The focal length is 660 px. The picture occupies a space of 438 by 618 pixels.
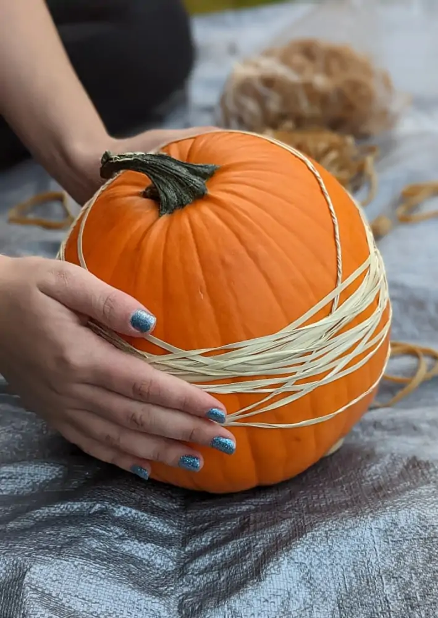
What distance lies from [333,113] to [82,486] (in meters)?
0.92

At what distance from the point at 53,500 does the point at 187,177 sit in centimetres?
33

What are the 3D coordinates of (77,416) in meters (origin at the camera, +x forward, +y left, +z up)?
(0.59, 0.13, -0.10)

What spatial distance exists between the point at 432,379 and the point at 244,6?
1561 mm

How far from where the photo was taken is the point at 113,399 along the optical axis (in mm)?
557

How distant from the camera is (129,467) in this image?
612 millimetres

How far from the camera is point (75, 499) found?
0.63m

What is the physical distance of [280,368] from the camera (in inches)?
21.7

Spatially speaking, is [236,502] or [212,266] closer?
[212,266]

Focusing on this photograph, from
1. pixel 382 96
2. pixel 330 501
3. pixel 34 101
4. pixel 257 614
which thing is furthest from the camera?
pixel 382 96

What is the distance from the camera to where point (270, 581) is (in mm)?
545

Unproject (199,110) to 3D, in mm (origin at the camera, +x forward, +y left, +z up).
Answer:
(1408, 42, 426)

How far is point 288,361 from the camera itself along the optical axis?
21.7 inches

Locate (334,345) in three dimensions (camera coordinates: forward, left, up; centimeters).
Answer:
(57, -10, -3)

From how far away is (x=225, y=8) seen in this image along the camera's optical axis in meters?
1.98

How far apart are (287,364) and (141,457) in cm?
16

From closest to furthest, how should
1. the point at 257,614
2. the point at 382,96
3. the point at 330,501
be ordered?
the point at 257,614, the point at 330,501, the point at 382,96

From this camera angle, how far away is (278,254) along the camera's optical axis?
1.84ft

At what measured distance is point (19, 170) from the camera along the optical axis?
1234 millimetres

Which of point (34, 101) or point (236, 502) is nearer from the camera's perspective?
point (236, 502)

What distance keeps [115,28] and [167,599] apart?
1044 millimetres

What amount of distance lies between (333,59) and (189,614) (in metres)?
1.13
